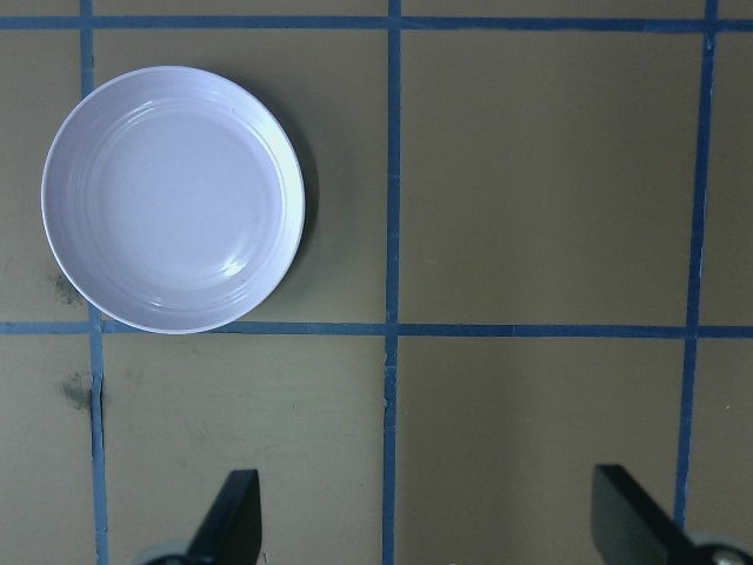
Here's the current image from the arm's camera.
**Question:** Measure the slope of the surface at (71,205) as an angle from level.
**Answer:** 38 degrees

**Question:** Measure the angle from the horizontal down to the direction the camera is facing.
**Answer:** 85 degrees

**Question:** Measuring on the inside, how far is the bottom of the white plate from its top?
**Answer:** 2.3 cm

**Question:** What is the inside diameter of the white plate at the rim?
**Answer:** 18.7 cm

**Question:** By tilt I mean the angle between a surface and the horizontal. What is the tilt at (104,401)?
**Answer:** 0 degrees

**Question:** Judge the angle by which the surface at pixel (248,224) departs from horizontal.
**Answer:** 0 degrees

